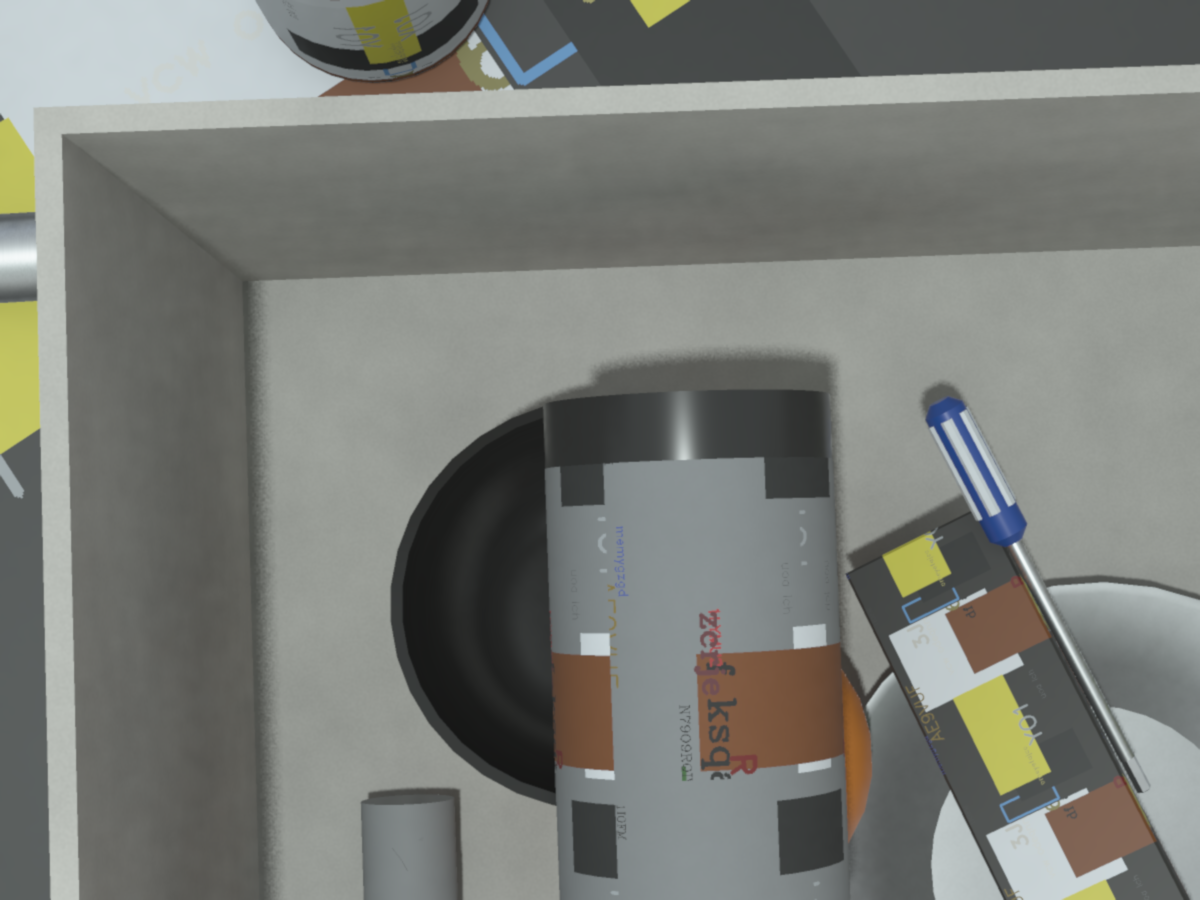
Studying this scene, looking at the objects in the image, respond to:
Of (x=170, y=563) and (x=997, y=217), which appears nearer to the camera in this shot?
(x=170, y=563)

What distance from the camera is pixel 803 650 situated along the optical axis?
46.9 cm

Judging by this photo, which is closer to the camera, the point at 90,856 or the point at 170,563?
the point at 90,856

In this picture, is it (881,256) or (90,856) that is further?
(881,256)

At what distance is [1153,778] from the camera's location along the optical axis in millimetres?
632

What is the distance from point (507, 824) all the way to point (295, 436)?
0.133 m

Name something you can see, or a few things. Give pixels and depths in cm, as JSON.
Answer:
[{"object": "screwdriver", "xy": [1008, 533], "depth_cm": 56.8}]

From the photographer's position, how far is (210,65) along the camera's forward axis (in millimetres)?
651

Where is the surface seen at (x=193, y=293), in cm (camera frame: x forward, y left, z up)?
(56.4, 10.8, 4.2)

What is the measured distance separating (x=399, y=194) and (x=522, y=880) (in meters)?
0.229

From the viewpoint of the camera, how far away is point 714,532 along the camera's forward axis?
1.513 ft

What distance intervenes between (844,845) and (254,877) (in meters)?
0.217

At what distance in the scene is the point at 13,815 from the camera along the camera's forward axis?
638 millimetres

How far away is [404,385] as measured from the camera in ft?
2.108

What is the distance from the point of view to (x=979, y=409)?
25.28 inches

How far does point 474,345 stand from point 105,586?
21.2cm

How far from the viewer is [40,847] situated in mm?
637

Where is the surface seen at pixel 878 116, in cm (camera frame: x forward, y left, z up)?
(44.0, -5.8, 6.9)
